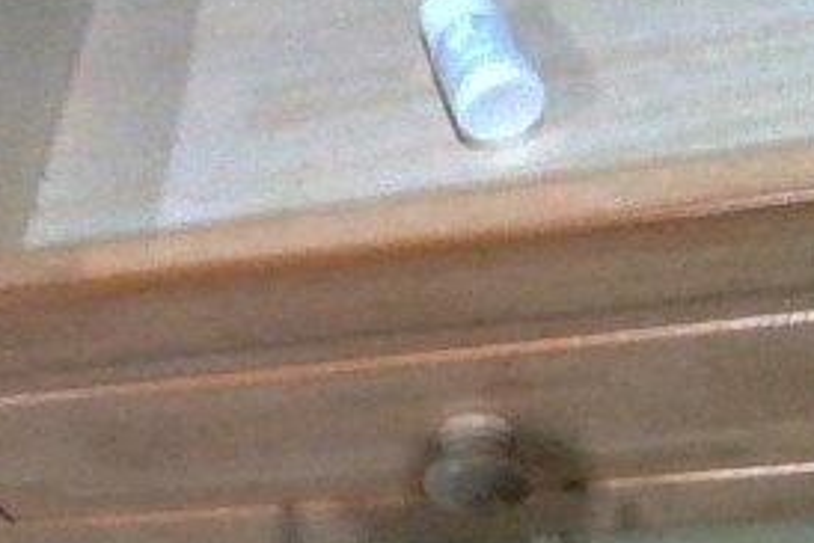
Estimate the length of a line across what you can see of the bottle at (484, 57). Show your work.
True size ≈ 3.0 cm
Edge pixels: (436, 82), (518, 41)
Size in the image = √((518 − 436)² + (82 − 41)²) = 92 px
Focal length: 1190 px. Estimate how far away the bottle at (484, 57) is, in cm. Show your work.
Distance = focal length × true size ÷ size in the image = 1190 × 3.0 ÷ 92 = 38.8 cm
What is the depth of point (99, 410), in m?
0.301
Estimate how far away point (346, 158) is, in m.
0.410
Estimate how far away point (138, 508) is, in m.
0.345
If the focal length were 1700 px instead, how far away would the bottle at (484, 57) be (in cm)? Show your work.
Distance = focal length × true size ÷ size in the image = 1700 × 3.0 ÷ 92 = 55.4 cm
